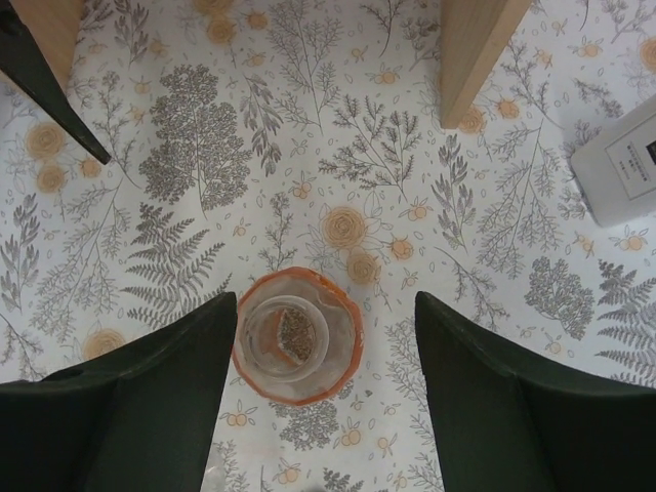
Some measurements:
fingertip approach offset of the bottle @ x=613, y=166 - 177 mm.
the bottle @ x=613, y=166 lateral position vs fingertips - Right: 230 mm.
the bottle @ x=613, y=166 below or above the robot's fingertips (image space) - Above.
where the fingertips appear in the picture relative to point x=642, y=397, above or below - Above.
